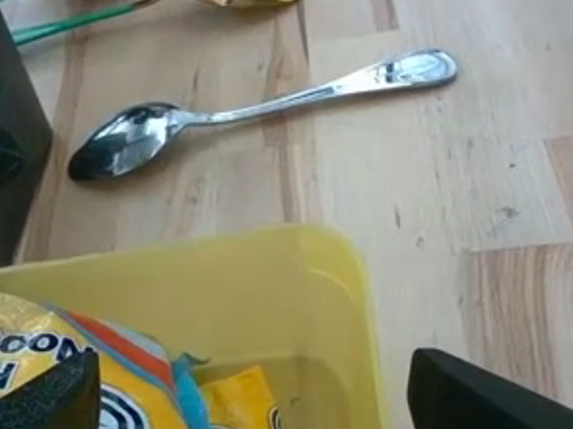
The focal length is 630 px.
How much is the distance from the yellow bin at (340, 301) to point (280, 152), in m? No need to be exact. 0.11m
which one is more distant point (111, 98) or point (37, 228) point (111, 98)
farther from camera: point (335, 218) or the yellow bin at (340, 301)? point (335, 218)
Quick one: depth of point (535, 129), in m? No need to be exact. 0.27m
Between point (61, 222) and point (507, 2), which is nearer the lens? point (61, 222)
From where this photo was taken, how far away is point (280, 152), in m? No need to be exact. 0.28m
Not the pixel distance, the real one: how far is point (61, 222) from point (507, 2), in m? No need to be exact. 0.23m
